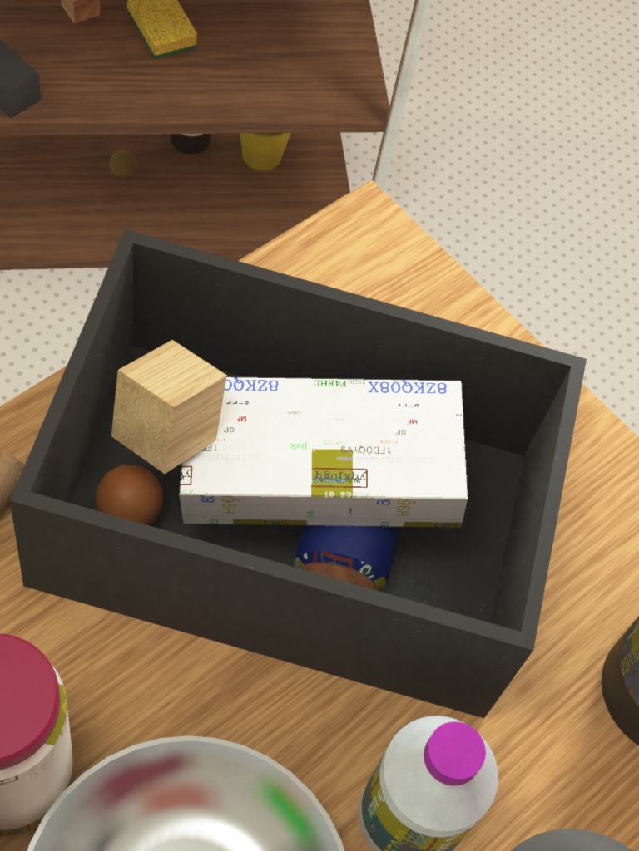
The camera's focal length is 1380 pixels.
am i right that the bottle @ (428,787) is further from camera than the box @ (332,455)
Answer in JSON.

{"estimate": false}

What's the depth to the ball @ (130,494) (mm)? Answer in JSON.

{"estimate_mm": 856}

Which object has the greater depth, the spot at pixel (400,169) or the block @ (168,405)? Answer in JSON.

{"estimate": "spot at pixel (400,169)"}

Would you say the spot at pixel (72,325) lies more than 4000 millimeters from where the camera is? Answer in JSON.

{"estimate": false}

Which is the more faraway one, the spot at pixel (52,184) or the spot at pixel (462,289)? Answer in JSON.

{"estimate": "spot at pixel (52,184)"}

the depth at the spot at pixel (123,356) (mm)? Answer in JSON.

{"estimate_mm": 938}

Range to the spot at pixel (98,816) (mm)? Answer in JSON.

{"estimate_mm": 784}

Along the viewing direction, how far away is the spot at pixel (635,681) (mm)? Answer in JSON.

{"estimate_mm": 824}

